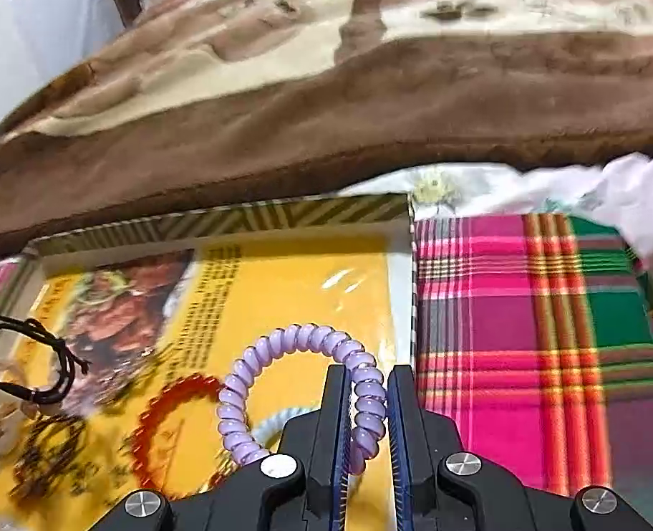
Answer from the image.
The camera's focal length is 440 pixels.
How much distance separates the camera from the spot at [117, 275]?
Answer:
31.2 cm
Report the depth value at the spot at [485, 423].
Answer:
17.8 cm
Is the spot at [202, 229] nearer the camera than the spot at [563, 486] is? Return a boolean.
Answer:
false
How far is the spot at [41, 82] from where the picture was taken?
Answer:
146.3 cm
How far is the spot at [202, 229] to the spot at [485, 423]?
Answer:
21.0 cm
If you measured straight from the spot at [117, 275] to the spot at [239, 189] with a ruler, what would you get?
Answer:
15.3 cm
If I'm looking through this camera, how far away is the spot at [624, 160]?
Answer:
33.1 cm
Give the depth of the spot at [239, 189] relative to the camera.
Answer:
41.7 cm
